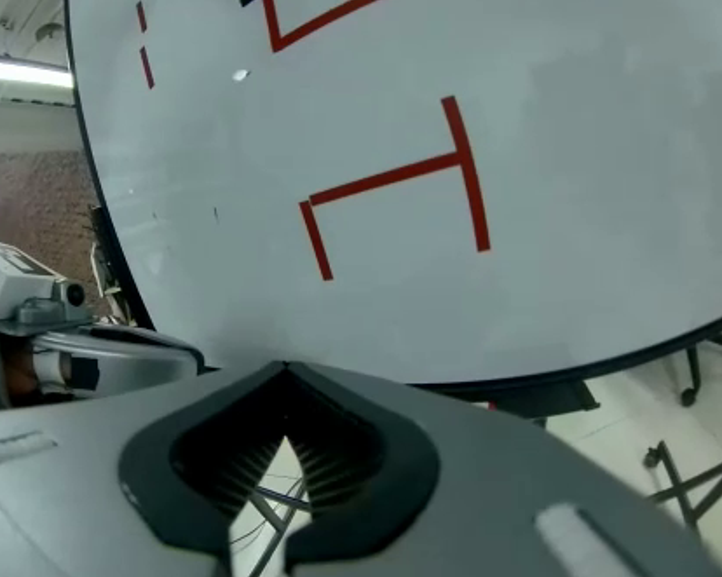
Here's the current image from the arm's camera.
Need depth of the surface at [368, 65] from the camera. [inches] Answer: 6
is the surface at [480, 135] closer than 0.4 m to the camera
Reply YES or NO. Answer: YES
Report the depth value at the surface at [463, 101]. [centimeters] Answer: 17
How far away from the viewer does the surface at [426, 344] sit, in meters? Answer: 0.27
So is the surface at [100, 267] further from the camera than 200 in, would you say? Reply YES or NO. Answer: NO
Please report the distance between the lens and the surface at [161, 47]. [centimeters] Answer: 16
